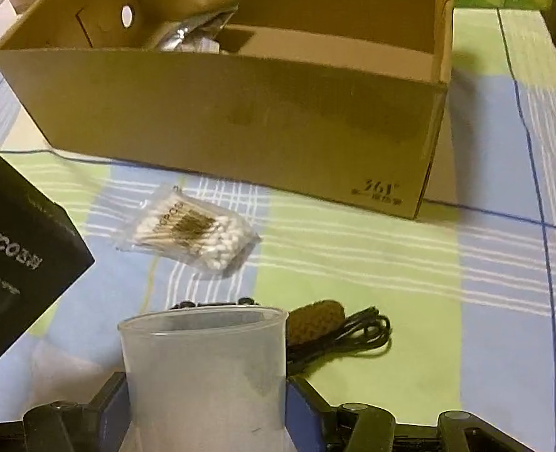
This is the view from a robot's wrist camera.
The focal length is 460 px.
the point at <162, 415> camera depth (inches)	5
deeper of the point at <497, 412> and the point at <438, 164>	point at <438, 164>
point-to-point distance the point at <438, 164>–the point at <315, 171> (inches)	4
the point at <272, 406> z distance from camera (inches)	5
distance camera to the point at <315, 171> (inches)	13
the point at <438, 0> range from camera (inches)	13
